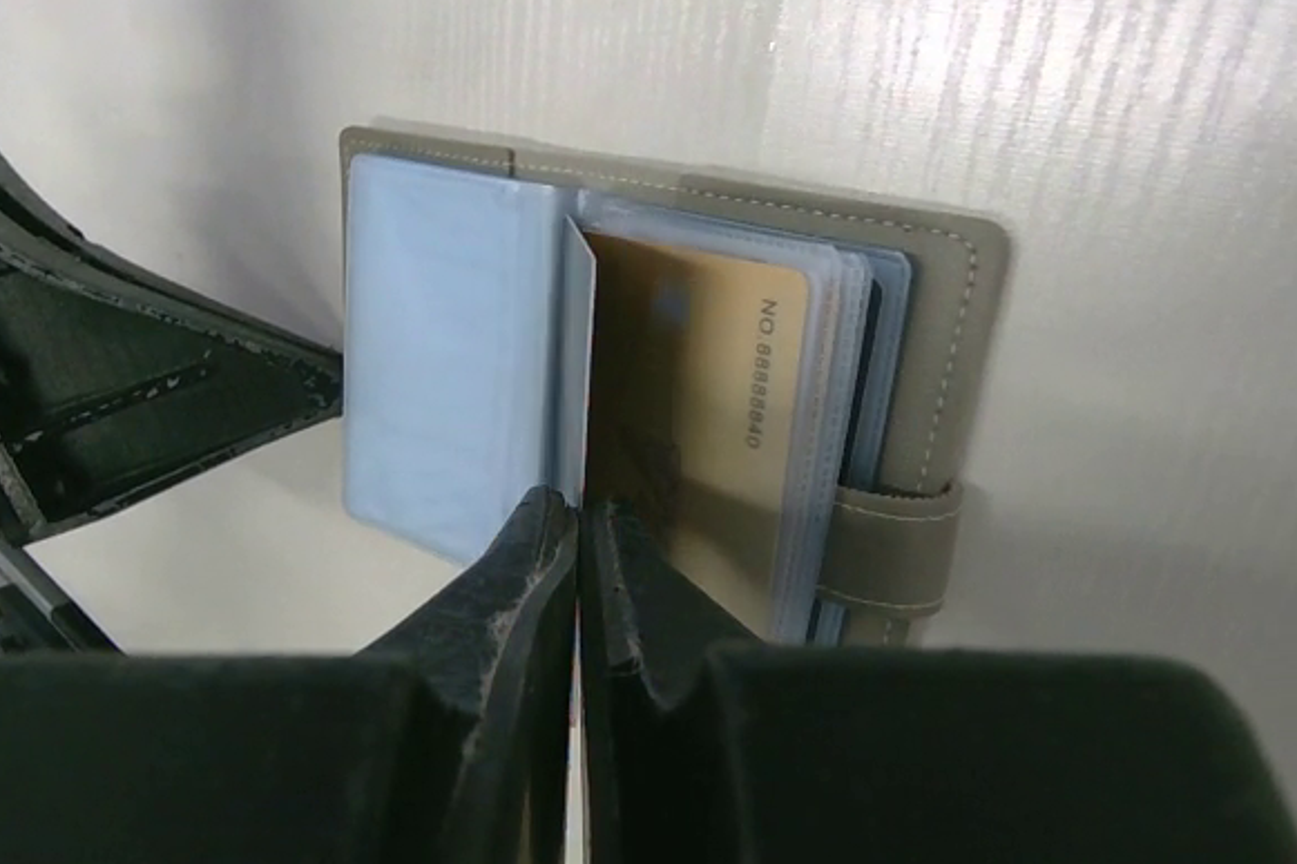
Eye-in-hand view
Can you measure the strap located at (891,539) to the gold card located at (726,407) (inches)? Format: JSON
Answer: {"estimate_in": 1.4}
Ignore everything else; how wide is the strap located at (891,539) (inches)? Format: JSON
Answer: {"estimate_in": 0.8}
